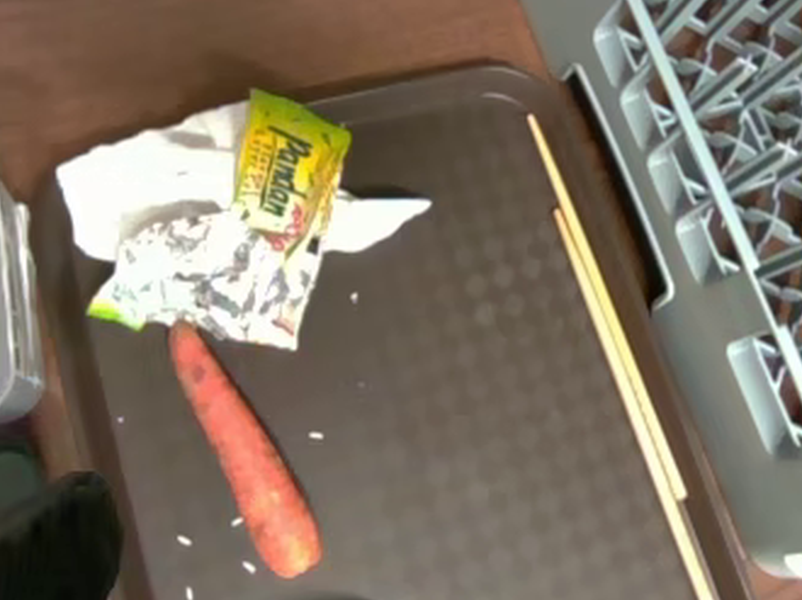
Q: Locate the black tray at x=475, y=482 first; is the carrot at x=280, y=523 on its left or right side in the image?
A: left
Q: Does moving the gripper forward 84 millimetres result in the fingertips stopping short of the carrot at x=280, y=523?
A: yes
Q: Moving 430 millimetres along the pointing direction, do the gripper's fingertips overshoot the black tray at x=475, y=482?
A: yes
